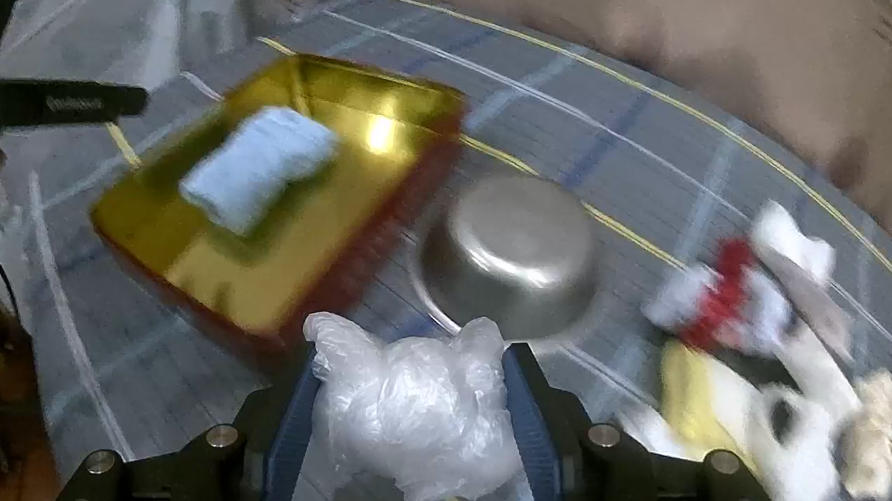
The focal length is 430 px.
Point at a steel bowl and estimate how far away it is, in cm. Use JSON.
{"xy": [510, 251], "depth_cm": 22.2}
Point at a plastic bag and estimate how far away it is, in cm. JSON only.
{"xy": [416, 413], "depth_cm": 9.8}
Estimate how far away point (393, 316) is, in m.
0.241
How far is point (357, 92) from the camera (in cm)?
35.9
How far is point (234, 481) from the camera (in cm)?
6.8
